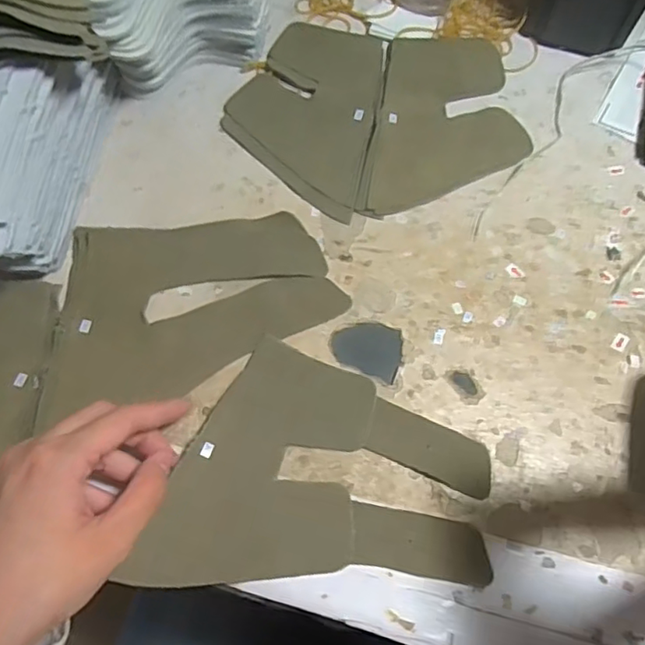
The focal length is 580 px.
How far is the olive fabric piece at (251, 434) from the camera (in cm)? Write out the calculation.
Opposite edges: (109, 579), (490, 577)
Real span ≈ 20.5 cm
Apparent span = √((490 − 109)² + (579 − 577)²) = 381 px
Distance from the camera = focal length × real span / apparent span = 580 × 20.5 / 381 = 31.2 cm
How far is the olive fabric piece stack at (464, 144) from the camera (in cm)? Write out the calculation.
Opposite edges: (404, 38), (403, 211)
Real span ≈ 12.0 cm
Apparent span = √((404 − 403)² + (211 − 38)²) = 173 px
Distance from the camera = focal length × real span / apparent span = 580 × 12.0 / 173 = 40.2 cm
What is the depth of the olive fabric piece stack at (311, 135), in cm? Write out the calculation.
Opposite edges: (377, 37), (336, 221)
Real span ≈ 13.3 cm
Apparent span = √((377 − 336)² + (221 − 37)²) = 189 px
Distance from the camera = focal length × real span / apparent span = 580 × 13.3 / 189 = 40.8 cm
